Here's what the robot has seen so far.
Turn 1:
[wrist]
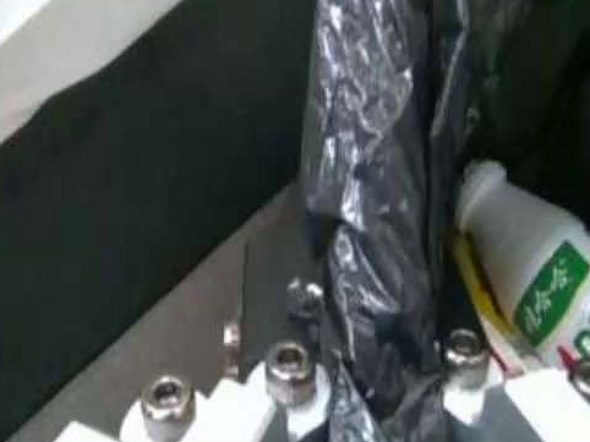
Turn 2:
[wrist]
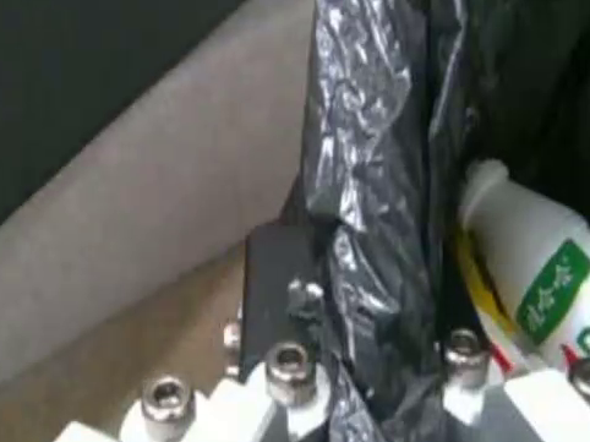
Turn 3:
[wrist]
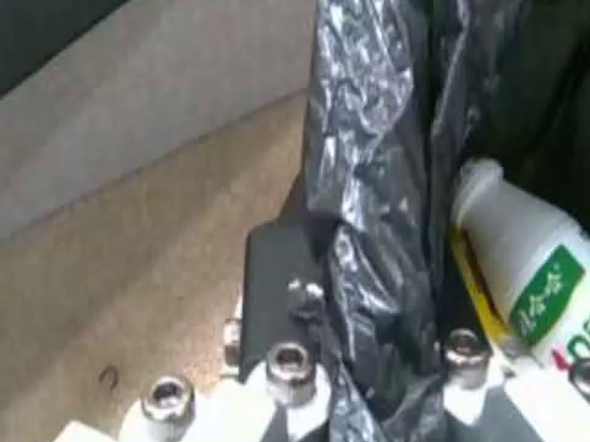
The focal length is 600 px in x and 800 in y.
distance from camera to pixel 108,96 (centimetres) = 41.9
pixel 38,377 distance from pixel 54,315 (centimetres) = 4.2
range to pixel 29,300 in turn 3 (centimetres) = 50.2
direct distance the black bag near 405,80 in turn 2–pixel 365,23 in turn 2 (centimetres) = 1.1
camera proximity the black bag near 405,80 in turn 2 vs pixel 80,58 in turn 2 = black bag near 405,80 in turn 2
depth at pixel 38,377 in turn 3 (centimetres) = 47.4
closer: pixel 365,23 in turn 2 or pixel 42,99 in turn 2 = pixel 365,23 in turn 2
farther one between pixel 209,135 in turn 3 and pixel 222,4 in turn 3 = pixel 209,135 in turn 3
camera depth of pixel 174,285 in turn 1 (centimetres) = 28.6
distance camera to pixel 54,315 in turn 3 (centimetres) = 49.4
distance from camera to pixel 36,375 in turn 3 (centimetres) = 47.5
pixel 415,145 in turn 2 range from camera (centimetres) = 11.0
